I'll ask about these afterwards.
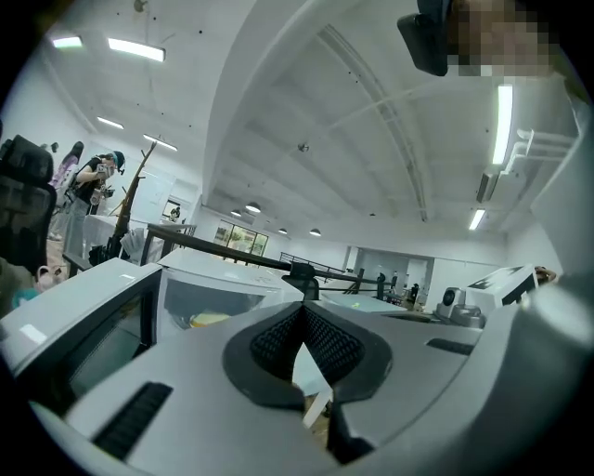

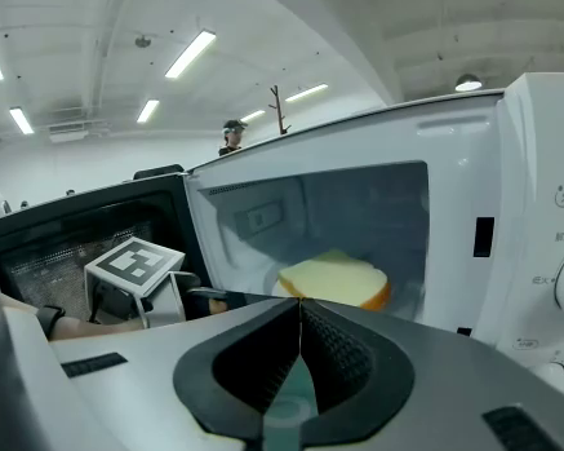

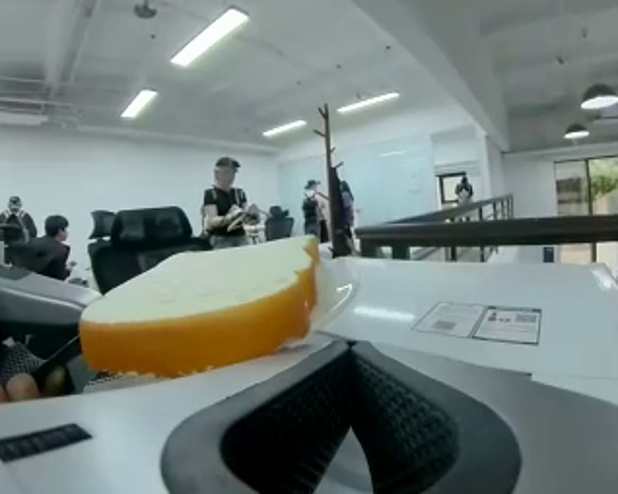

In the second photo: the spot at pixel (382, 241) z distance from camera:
0.3m
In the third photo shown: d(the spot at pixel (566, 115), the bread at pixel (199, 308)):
6.2m
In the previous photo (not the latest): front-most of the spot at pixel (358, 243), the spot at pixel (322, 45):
the spot at pixel (358, 243)
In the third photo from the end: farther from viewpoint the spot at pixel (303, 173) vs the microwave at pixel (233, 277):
the spot at pixel (303, 173)
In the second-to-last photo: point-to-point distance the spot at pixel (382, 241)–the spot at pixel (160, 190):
0.4m
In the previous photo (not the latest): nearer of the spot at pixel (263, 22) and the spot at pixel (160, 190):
the spot at pixel (160, 190)
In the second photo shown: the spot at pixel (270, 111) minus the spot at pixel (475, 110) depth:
4.8m
